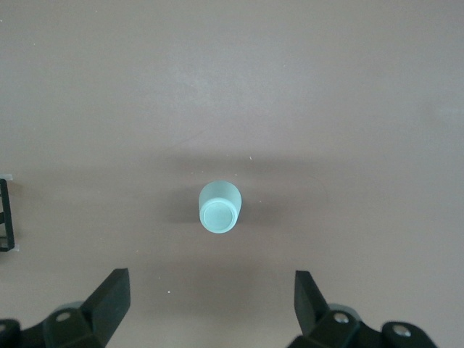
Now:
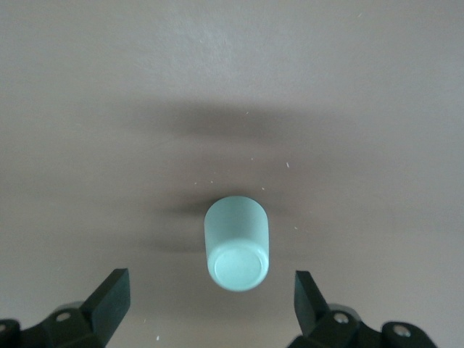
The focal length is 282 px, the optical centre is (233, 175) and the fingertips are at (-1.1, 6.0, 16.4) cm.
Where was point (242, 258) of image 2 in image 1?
[221, 210]
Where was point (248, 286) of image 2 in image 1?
[225, 229]
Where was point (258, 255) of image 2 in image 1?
[231, 209]
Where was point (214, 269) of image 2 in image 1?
[203, 217]
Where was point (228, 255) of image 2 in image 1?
[212, 208]
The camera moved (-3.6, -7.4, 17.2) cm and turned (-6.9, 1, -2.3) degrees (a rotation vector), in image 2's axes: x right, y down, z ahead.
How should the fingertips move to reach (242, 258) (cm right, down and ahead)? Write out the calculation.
Match in image 1: (221, 210)
Lens distortion: small
Without the rotation = (221, 210) rotated by (6.9, -1, 2.3) degrees = (215, 175)
Shift in y = 175 − 258 = -83 px
Pixels from centre = 175 − 175 = 0 px
Depth = (focal length × move down − pixels from centre × move ahead) / shift = (282 × (-7.4) − 0 × 17.2) / (-83) = (-2086.8 − 0) / (-83) = -2086.8 / (-83) = 25.1 cm
Right of the camera = (x − centre x) × depth / focal length = (242 − 233) × 25.1 / 282 = 0.8 cm
Down from the camera = (y − centre y) × depth / focal length = (258 − 175) × 25.1 / 282 = 7.4 cm
From the fingertips = (right, down, depth) − fingertips = (0.8, 7.4, 25.1) − (-1.1, 6.0, 16.4) = (1.9, 1.4, 8.7) cm
Would the fingertips close on that exact spot? no
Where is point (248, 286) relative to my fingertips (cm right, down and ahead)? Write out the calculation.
Match in image 1: (225, 229)
Lens distortion: small
Without the rotation = (225, 229) rotated by (6.9, -1, 2.3) degrees = (219, 194)
Shift in y = 194 − 286 = -92 px
Pixels from centre = 194 − 175 = 19 px
Depth = (focal length × move down − pixels from centre × move ahead) / shift = (282 × (-7.4) − 19 × 17.2) / (-92) = (-2086.8 − 326.8) / (-92) = -2413.6 / (-92) = 26.2 cm
Right of the camera = (x − centre x) × depth / focal length = (248 − 233) × 26.2 / 282 = 1.4 cm
Down from the camera = (y − centre y) × depth / focal length = (286 − 175) × 26.2 / 282 = 10.3 cm
From the fingertips = (right, down, depth) − fingertips = (1.4, 10.3, 26.2) − (-1.1, 6.0, 16.4) = (2.5, 4.3, 9.8) cm
Would the fingertips close on that exact spot? no
